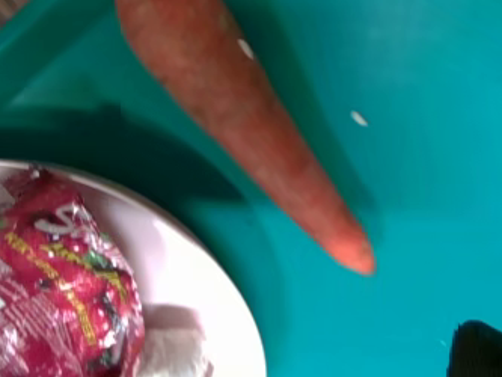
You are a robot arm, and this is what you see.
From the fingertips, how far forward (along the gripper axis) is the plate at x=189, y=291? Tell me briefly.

Still 7.3 centimeters.

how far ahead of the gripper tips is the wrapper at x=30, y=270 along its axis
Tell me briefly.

The wrapper at x=30, y=270: 6.4 centimeters.

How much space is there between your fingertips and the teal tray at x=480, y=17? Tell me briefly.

Around 12.7 centimeters, I'd say.

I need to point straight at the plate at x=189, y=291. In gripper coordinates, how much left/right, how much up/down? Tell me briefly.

Move the gripper 1.0 centimeters left and 5.0 centimeters down.

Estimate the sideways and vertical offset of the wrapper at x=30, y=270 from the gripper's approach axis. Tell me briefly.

The gripper should go 6.4 centimeters left and 3.4 centimeters down.

